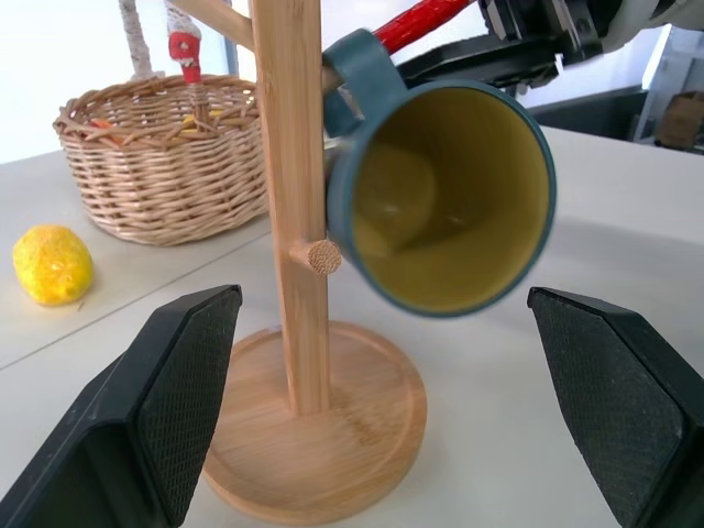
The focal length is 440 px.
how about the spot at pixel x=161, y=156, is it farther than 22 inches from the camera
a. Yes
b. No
b. No

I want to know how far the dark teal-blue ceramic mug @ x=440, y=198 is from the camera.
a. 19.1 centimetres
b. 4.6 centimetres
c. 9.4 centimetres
a. 19.1 centimetres

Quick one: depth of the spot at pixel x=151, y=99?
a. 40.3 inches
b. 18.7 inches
b. 18.7 inches

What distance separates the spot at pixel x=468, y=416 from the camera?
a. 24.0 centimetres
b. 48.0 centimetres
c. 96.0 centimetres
a. 24.0 centimetres

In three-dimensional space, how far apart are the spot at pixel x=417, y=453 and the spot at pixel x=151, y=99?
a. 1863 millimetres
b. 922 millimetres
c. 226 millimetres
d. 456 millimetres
d. 456 millimetres

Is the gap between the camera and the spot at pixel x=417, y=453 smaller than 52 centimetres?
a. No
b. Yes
b. Yes

